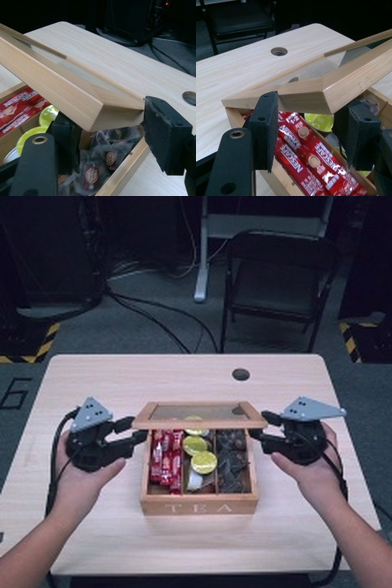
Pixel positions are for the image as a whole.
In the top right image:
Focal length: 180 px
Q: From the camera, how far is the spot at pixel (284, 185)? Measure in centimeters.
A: 18.5 centimeters.
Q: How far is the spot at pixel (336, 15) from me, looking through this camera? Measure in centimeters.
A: 131.9 centimeters.
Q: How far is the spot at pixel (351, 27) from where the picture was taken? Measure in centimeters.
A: 122.1 centimeters.
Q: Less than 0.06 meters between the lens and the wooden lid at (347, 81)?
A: No.
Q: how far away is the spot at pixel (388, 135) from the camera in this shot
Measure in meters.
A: 0.068 meters.
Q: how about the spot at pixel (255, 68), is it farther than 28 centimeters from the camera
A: Yes.
